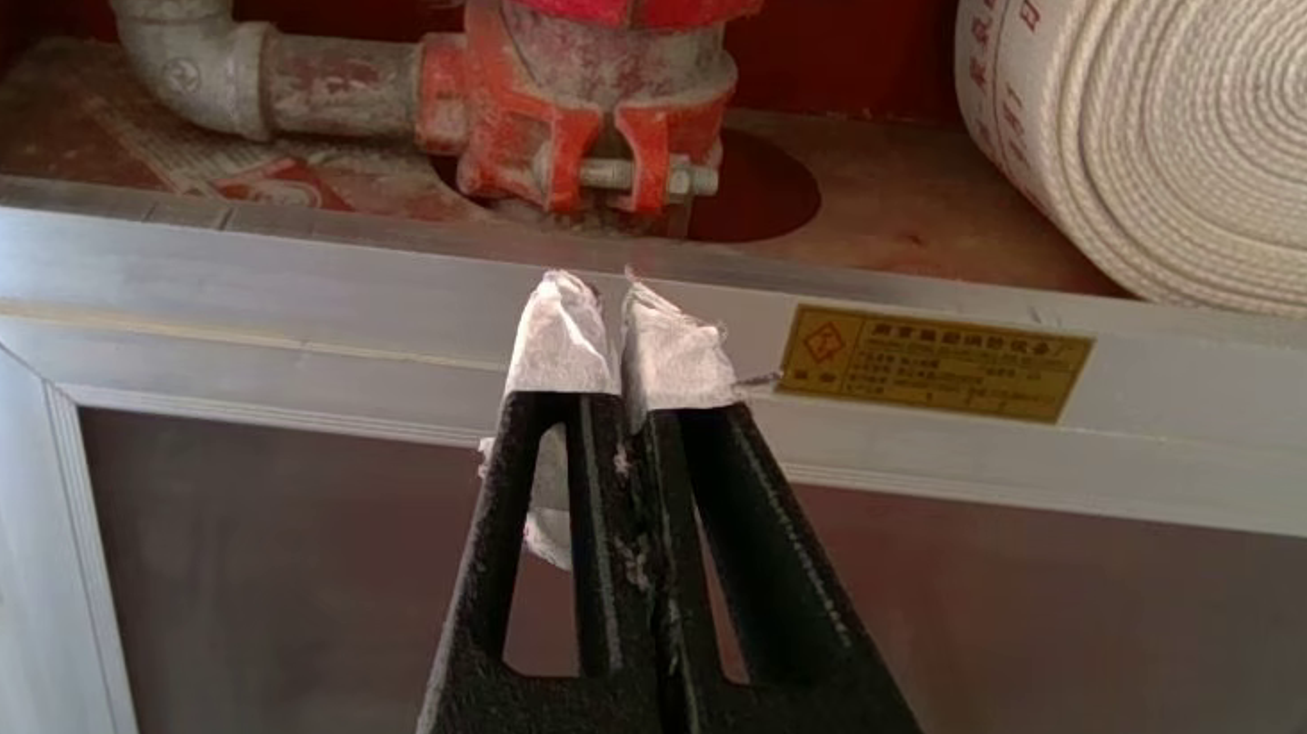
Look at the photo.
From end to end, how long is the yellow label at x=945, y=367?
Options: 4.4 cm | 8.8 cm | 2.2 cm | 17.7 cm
8.8 cm

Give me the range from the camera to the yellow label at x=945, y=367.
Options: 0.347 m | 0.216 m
0.347 m

